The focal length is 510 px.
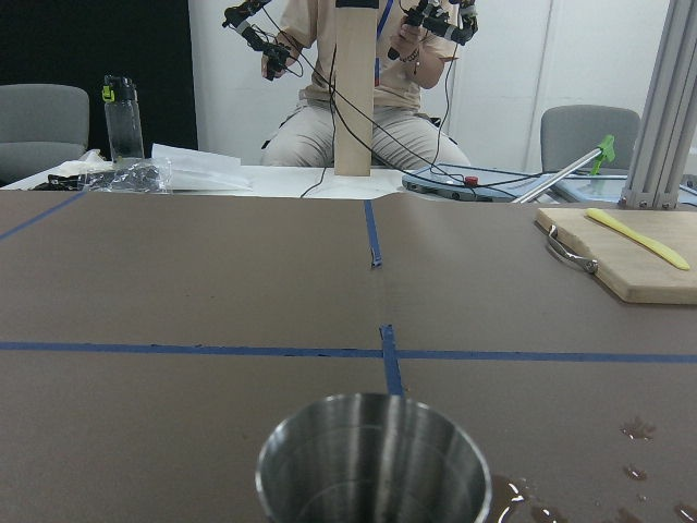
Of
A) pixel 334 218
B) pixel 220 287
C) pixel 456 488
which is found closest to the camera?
pixel 456 488

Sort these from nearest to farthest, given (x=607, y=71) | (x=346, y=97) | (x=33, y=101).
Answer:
(x=346, y=97) < (x=33, y=101) < (x=607, y=71)

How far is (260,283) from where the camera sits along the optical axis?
0.455 metres

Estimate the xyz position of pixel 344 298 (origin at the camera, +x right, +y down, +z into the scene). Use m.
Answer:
(-0.004, 0.029, 0.435)

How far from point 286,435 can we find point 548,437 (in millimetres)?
215

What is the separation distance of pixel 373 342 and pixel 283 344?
6.4 cm

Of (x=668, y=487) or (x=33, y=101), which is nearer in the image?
(x=668, y=487)

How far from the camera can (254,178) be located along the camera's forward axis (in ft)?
4.160

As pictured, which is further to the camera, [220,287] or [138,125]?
[138,125]

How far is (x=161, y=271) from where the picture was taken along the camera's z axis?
474mm

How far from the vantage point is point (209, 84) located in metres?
2.438

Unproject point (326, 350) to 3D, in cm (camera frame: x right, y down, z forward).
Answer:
(-1.6, 6.1, 35.8)

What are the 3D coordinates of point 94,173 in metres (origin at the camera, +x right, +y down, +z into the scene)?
(-0.487, -0.173, 0.967)

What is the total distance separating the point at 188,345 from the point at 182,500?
5.41 inches

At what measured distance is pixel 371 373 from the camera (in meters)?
0.333

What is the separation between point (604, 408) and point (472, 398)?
0.080m

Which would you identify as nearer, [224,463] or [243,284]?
[224,463]

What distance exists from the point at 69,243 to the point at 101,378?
27.0 cm

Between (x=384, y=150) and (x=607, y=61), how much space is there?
5.257ft

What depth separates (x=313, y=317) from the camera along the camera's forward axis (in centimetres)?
40.1

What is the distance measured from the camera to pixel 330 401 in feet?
0.393

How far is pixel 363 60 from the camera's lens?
1.217 m

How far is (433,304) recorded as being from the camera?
42.6cm
